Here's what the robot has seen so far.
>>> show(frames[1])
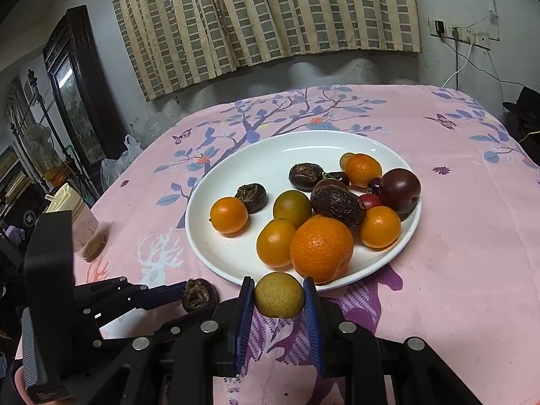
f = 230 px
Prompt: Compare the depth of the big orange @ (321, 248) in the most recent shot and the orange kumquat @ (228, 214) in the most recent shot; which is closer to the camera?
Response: The big orange.

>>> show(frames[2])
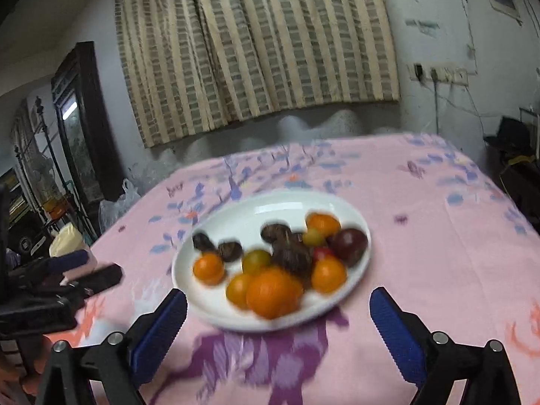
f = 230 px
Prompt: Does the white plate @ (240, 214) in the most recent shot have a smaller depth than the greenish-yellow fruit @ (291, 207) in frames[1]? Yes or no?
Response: No.

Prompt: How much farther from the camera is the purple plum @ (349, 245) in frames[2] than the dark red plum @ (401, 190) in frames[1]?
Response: 0.046 m.

